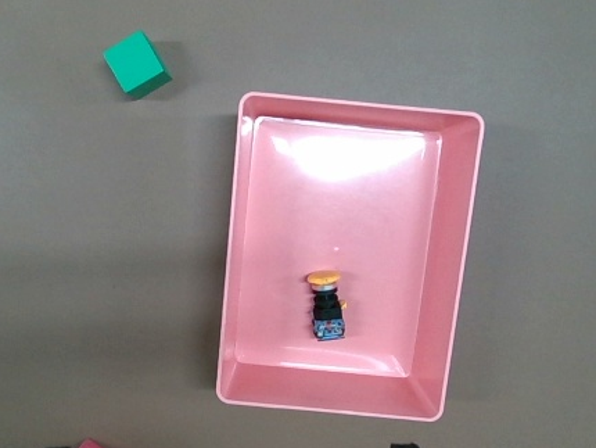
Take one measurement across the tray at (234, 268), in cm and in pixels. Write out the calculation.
Physical span ≈ 32.6 cm
Edges: (334, 412), (362, 102)
Span in the image = √((362 - 334)² + (412 - 102)²) = 311 px
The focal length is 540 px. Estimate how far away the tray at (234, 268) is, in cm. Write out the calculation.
Depth = focal length × physical span / span in the image = 540 × 32.6 / 311 = 56.6 cm
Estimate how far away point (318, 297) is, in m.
0.63
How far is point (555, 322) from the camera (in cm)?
64.8
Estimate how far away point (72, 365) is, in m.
0.67
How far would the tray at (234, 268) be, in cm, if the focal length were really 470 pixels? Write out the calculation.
Depth = focal length × physical span / span in the image = 470 × 32.6 / 311 = 49.3 cm
